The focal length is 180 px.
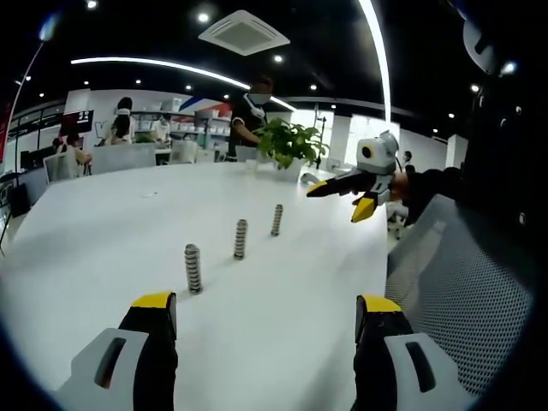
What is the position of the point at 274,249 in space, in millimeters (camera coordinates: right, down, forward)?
(4, 61, 292)

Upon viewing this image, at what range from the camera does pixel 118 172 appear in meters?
0.712

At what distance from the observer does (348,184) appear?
0.322 m

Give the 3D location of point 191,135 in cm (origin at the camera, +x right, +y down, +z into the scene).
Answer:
(-190.2, -180.0, 372.5)

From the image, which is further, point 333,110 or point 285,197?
point 333,110

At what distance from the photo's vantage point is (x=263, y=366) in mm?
109

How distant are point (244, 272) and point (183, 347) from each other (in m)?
0.129

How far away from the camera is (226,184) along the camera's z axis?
2.240 feet

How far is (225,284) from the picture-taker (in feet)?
0.653

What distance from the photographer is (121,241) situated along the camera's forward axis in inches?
8.73

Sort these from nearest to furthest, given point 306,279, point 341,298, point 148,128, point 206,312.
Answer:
point 206,312, point 341,298, point 306,279, point 148,128

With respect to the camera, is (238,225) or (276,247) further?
(276,247)

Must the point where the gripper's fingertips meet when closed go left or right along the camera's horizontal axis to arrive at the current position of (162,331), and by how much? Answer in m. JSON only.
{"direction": "left", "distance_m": 0.053}

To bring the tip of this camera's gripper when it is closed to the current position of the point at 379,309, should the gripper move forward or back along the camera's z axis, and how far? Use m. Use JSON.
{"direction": "back", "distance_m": 0.036}

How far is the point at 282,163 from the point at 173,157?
250.5 cm

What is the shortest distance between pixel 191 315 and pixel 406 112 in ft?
16.312

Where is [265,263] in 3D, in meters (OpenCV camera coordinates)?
(-0.010, 0.073, 0.253)

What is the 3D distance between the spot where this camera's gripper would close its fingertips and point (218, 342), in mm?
76

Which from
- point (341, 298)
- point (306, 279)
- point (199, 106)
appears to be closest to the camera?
point (341, 298)

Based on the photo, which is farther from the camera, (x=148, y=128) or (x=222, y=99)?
(x=222, y=99)

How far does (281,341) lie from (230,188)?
21.68 inches

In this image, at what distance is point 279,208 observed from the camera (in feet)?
1.052

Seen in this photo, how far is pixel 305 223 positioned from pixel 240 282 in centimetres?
24.9

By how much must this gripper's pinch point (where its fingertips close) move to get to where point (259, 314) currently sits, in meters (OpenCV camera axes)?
(-0.016, 0.047, 0.050)

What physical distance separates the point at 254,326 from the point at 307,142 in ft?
2.745

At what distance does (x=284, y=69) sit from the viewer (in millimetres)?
3001

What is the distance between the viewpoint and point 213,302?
0.170 metres
